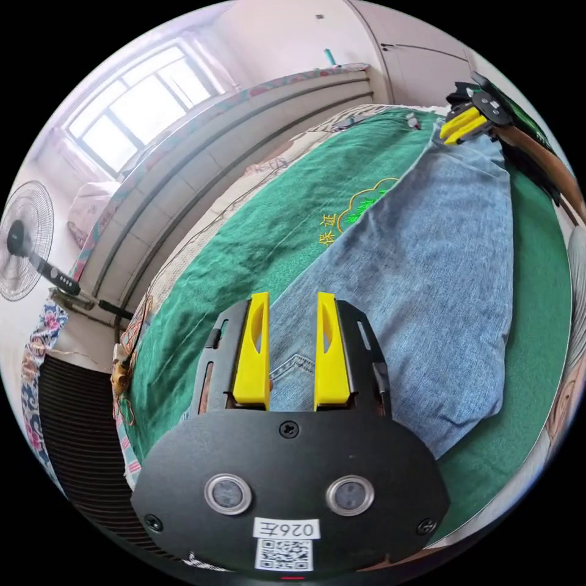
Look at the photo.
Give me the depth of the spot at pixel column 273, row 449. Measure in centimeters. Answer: Roughly 4.1 cm.
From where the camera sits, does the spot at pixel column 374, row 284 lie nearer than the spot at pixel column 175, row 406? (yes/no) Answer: yes
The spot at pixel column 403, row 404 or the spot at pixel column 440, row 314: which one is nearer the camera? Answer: The spot at pixel column 403, row 404 is closest.
